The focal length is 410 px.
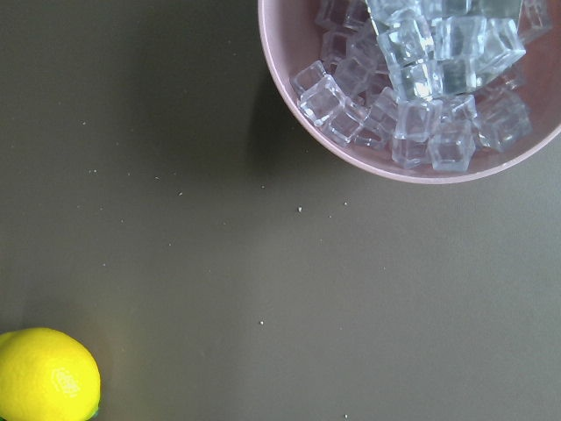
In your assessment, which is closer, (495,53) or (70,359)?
(495,53)

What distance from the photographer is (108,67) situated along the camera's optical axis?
1.085 ft

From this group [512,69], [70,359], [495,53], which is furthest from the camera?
[70,359]

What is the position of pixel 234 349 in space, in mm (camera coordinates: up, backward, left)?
(-118, -342, 40)

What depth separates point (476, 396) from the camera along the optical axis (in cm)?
33.7

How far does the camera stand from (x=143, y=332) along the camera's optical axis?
34.3 cm

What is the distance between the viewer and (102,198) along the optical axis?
1.106 feet

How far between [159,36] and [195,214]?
0.147 m

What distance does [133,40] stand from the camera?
329 mm

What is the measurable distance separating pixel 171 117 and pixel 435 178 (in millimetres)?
212

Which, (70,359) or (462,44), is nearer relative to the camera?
(462,44)

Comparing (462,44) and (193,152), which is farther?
(193,152)

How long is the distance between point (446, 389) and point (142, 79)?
0.359 meters

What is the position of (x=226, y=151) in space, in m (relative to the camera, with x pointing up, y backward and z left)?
(0.047, -0.332, 0.045)

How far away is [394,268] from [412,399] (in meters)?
0.112

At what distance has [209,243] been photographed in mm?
337

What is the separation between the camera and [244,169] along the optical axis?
0.332 m

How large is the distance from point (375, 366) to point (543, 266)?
0.522 feet

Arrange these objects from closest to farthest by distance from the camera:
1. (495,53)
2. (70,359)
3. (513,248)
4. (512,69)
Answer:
1. (495,53)
2. (512,69)
3. (70,359)
4. (513,248)

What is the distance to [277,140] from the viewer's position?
330 mm

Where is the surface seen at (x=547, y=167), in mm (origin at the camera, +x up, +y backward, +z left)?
(34, -325, -214)

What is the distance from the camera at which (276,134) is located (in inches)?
12.99

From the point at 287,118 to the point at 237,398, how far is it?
239mm
